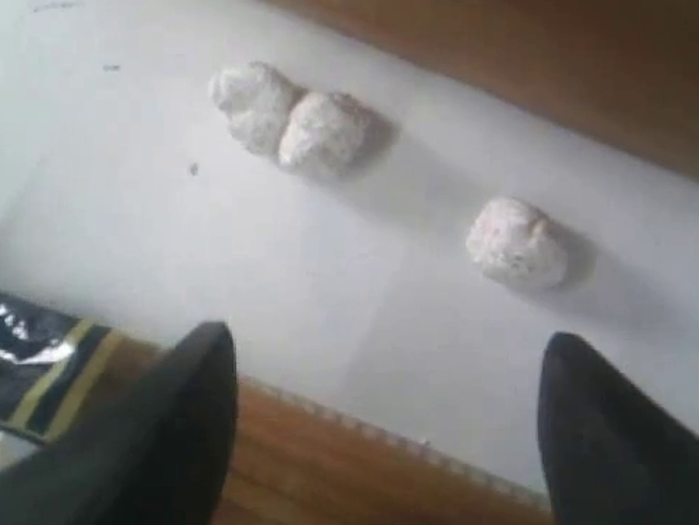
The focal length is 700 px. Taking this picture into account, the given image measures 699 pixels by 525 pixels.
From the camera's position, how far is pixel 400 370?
0.484 ft

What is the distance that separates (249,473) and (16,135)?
10.8 centimetres

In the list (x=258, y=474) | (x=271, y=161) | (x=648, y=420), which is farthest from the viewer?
(x=271, y=161)

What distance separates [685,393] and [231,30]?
0.425 ft

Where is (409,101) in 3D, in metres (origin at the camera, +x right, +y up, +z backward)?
(0.013, 0.036, -0.156)

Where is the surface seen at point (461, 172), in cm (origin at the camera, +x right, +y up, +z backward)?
(2.5, 2.0, -15.1)

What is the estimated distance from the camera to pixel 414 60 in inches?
6.06

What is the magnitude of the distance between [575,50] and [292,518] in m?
0.096

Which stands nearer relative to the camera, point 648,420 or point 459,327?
point 648,420

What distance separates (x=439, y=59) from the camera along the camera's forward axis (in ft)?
0.478

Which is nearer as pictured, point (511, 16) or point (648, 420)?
point (648, 420)

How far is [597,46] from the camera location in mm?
108

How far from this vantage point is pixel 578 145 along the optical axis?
146 millimetres

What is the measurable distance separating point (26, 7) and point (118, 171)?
2.24 inches

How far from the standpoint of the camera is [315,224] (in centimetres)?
15.8

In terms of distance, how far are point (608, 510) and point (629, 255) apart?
2.58 inches

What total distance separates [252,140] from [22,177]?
0.207ft

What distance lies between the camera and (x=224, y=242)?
0.532 ft

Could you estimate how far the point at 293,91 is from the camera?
158 mm

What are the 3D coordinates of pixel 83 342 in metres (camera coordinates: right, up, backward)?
(-0.054, -0.016, -0.150)

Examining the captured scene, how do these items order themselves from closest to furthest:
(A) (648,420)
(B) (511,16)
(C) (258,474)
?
(A) (648,420) < (B) (511,16) < (C) (258,474)

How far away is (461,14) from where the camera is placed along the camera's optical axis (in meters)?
0.120

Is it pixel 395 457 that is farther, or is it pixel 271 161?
pixel 271 161
